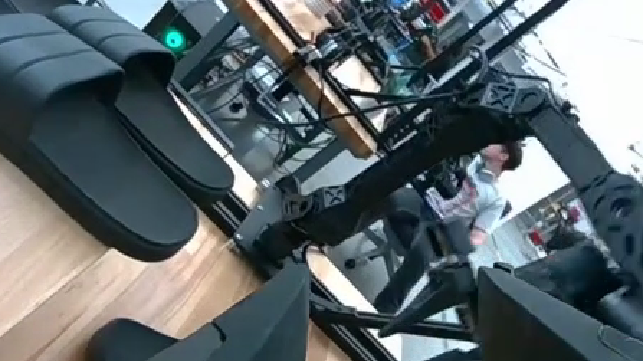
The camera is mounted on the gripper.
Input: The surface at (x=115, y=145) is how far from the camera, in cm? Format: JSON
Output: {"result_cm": 38.3}
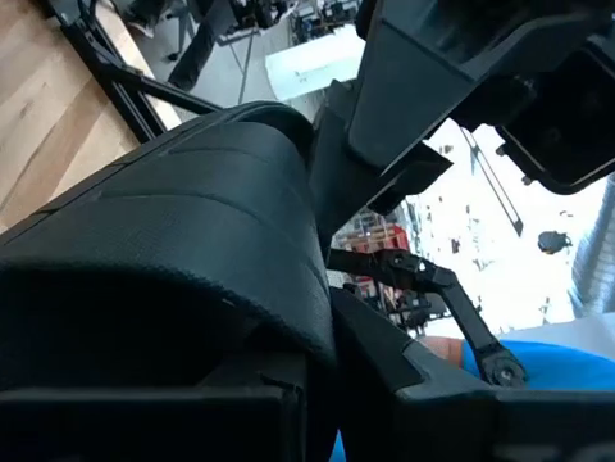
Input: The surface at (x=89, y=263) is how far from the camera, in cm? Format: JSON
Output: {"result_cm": 6.8}
